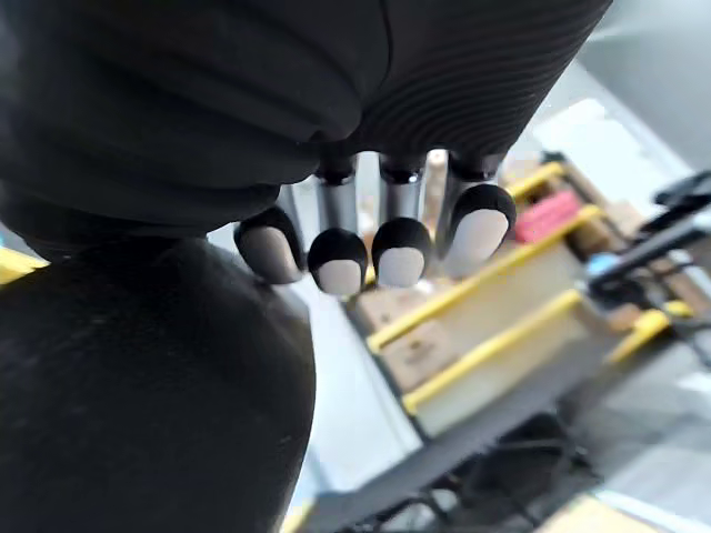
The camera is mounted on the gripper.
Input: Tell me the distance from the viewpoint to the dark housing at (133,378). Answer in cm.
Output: Somewhere near 5.7 cm.
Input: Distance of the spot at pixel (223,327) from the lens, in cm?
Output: Around 7.7 cm.
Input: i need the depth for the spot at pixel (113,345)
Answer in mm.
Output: Approximately 58 mm.
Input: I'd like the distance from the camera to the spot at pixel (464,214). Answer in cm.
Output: Its depth is about 9.5 cm.
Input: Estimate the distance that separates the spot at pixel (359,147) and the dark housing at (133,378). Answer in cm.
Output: Around 7.2 cm, point to point.
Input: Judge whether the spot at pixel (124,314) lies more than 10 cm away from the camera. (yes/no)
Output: No
